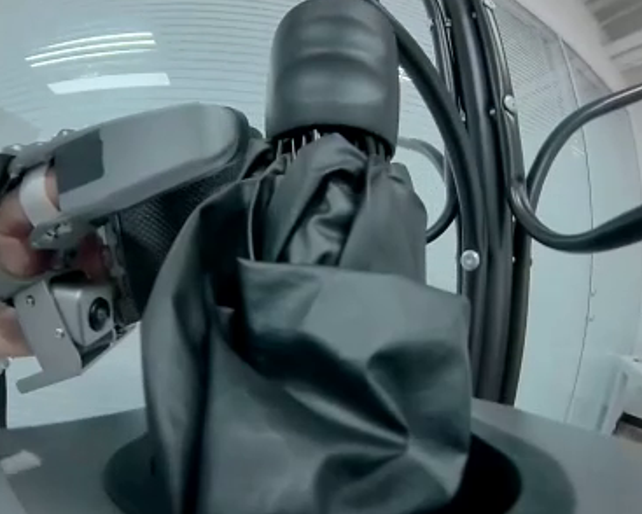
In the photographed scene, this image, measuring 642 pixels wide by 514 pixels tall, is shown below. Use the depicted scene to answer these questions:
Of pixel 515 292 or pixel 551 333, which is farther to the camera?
pixel 551 333

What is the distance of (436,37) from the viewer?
0.18 meters

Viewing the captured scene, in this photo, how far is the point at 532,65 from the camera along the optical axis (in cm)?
64.3

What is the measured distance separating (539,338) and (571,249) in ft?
2.48

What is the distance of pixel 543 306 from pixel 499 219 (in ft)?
2.35

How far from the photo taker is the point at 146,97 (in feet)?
1.29

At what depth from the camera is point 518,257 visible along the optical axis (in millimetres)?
161

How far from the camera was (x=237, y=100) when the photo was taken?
1.384ft

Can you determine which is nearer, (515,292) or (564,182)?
(515,292)

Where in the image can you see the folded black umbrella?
[322, 331]

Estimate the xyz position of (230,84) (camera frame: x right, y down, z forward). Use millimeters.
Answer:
(-167, -312, 425)

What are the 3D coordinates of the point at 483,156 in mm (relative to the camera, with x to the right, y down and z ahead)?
(110, -70, 156)

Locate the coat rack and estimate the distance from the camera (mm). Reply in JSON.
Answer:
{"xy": [480, 175], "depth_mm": 157}

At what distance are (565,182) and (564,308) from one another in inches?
16.20

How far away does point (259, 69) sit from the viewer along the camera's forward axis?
0.43 m

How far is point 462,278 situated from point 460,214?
0.146ft

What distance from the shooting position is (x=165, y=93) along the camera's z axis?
401 mm

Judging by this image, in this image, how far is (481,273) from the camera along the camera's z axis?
15.5 centimetres
